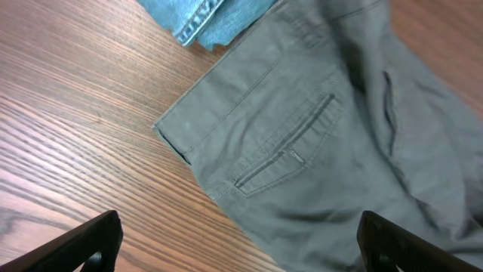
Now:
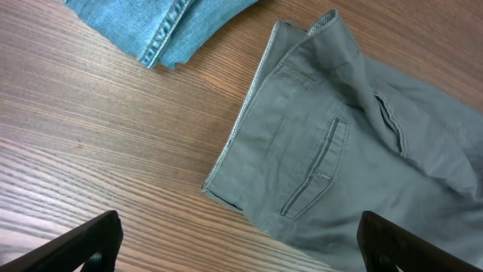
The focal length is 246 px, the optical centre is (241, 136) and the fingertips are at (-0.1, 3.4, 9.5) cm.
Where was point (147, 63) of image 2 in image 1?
[184, 40]
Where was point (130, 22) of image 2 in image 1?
out of view
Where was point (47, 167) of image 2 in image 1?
[63, 139]
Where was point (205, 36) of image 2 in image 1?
[253, 17]
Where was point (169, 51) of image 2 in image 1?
[210, 30]
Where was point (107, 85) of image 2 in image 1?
[135, 59]
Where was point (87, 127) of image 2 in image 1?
[109, 102]
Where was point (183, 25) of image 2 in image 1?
[231, 1]
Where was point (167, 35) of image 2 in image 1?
[211, 10]
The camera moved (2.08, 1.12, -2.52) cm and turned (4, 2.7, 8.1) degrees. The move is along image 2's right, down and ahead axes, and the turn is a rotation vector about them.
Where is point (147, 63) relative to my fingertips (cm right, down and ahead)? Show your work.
Match in image 1: (184, 40)
Lens distortion: small
With the camera's turn undone = (184, 40) rotated by (-4, -2.7, -8.1) degrees = (161, 68)
Shift in x = 161 - 147 = 14 px
Pixels from centre = 161 - 241 = -80 px
Depth = (focal length × move right - pixels from centre × move ahead) / shift = (246 × 2.08 - (-80) × (-2.52)) / 14 = (511.68 - 201.6) / 14 = 310.08 / 14 = 22.1 cm
Right of the camera = (x - centre x) × depth / focal length = (147 - 241) × 22.1 / 246 = -8.4 cm
Down from the camera = (y - centre y) × depth / focal length = (63 - 136) × 22.1 / 246 = -6.6 cm
From the fingertips = (right, down, depth) - fingertips = (-8.4, -6.6, 22.1) - (-0.1, 3.4, 9.5) = (-8.3, -10.0, 12.6) cm
Between the fingers? no
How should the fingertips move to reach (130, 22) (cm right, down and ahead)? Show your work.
Match in image 1: out of view, so can't triangulate
Estimated depth ≈ 18.8 cm
Right of the camera = (x - centre x) × depth / focal length = (130 - 241) × 18.8 / 246 = -8.5 cm
Down from the camera = (y - centre y) × depth / focal length = (22 - 136) × 18.8 / 246 = -8.7 cm
From the fingertips = (right, down, depth) - fingertips = (-8.5, -8.7, 18.8) - (-0.1, 3.4, 9.5) = (-8.4, -12.1, 9.3) cm
Between the fingers? no
